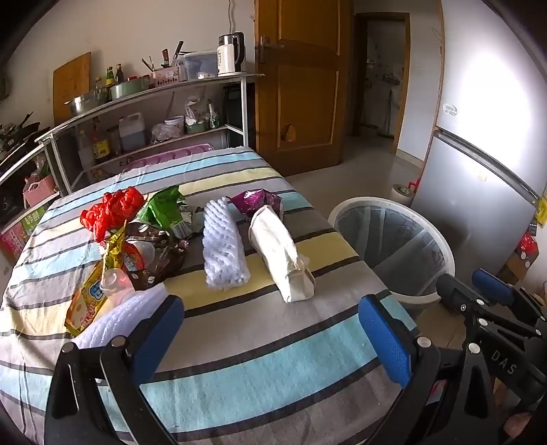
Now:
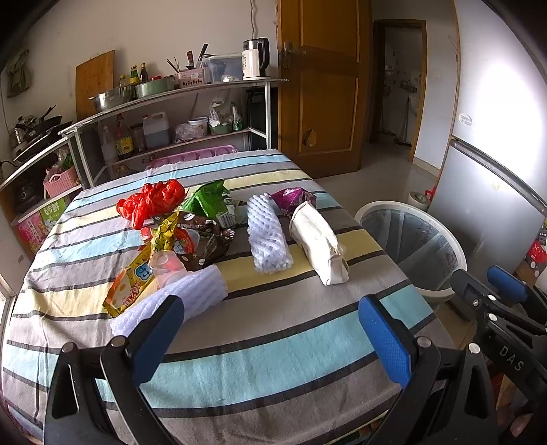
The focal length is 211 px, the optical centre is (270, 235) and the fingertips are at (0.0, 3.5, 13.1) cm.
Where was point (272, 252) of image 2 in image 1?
[224, 267]
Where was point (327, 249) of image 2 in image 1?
[285, 263]
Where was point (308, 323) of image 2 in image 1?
[266, 348]
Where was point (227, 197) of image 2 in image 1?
[183, 204]
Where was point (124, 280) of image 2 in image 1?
[80, 300]
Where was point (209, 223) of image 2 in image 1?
[163, 235]
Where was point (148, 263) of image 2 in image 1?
[100, 282]
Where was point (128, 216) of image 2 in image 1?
[91, 228]
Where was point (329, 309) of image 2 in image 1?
[290, 331]
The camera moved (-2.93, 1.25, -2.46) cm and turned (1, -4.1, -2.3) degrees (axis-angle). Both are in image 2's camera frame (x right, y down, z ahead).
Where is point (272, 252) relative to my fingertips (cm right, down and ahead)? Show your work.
Match in image 1: (224, 267)
Lens distortion: small
Without the rotation = (224, 267) rotated by (-1, 4.1, 2.3) degrees = (238, 269)
Shift in x = 238 - 272 = -34 px
Pixels from centre = 238 - 270 = -32 px
Depth = (focal length · move right - pixels from centre · move ahead) / shift = (211 · (-2.93) - (-32) · (-2.46)) / (-34) = (-618.23 - 78.72) / (-34) = -696.95 / (-34) = 20.5 cm
Right of the camera = (x - centre x) · depth / focal length = (272 - 270) · 20.5 / 211 = 0.2 cm
Down from the camera = (y - centre y) · depth / focal length = (252 - 235) · 20.5 / 211 = 1.7 cm
From the fingertips = (right, down, depth) - fingertips = (0.2, 1.7, 20.5) - (0.0, 3.5, 13.1) = (0.2, -1.8, 7.4) cm
Is that point where the fingertips would close? no
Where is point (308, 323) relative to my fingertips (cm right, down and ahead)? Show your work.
Match in image 1: (266, 348)
Lens distortion: too large to triangulate
Depth by eye ≈ 16.7 cm
Right of the camera ≈ 3.3 cm
Down from the camera ≈ 7.6 cm
From the fingertips = (right, down, depth) - fingertips = (3.3, 7.6, 16.7) - (0.0, 3.5, 13.1) = (3.3, 4.1, 3.6) cm
Is that point where the fingertips would close? no
